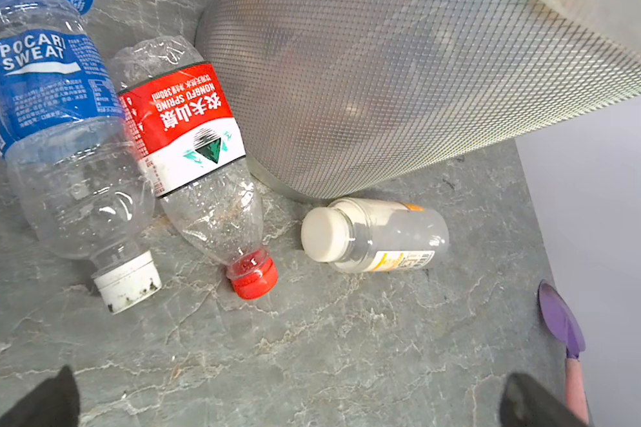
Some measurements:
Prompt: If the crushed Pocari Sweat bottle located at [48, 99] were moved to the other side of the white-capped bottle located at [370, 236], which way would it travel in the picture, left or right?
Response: Right

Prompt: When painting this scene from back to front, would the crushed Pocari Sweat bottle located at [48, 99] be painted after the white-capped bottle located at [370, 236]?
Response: Yes

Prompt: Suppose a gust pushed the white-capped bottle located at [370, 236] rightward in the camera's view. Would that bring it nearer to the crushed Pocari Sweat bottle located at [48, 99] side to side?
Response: No

